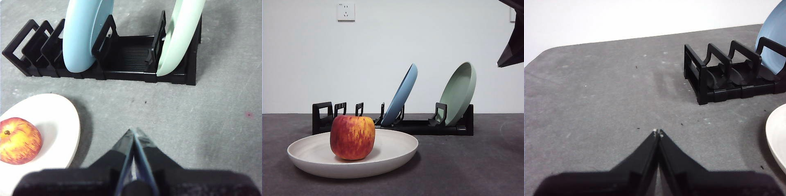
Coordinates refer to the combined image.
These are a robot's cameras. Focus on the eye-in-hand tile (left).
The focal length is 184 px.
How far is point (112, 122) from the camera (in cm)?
32.7
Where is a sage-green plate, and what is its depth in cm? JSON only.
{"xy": [180, 37], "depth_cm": 21.4}
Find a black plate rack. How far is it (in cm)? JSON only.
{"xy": [126, 61], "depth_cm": 39.6}
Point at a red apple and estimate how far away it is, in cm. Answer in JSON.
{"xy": [18, 140], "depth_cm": 28.0}
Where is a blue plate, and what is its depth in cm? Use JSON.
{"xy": [83, 35], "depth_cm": 27.6}
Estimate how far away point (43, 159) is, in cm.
31.5
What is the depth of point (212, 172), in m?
0.057
